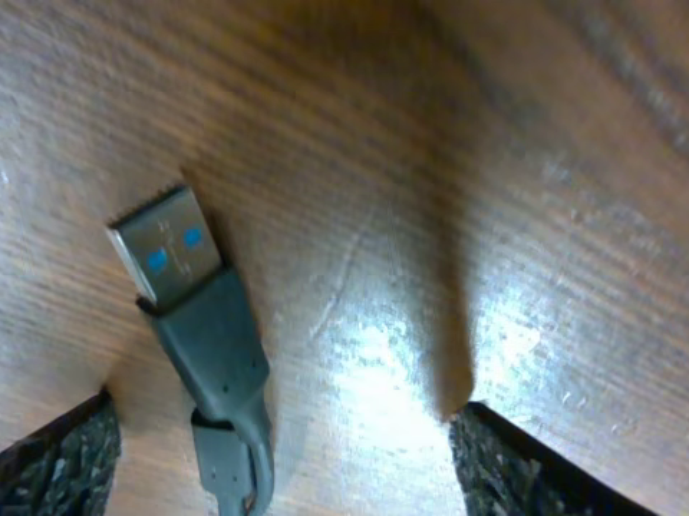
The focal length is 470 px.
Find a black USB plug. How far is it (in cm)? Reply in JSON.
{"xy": [191, 301], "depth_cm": 7.3}
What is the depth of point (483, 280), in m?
0.079
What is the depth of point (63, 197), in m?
0.069
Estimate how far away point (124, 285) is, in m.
0.079
